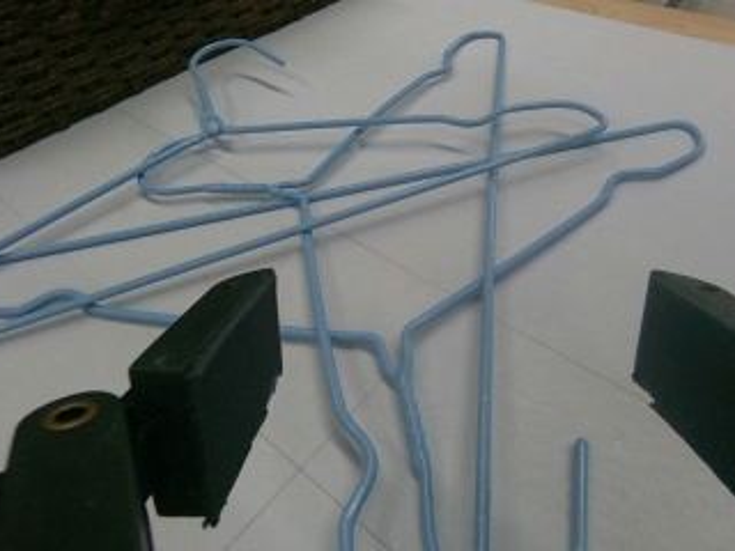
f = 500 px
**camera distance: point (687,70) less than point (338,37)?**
Yes.

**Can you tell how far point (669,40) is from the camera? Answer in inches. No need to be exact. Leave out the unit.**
13

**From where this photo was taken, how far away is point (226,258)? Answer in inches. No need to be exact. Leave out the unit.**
10

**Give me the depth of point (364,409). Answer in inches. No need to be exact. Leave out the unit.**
7

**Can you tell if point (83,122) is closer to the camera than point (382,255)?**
No.

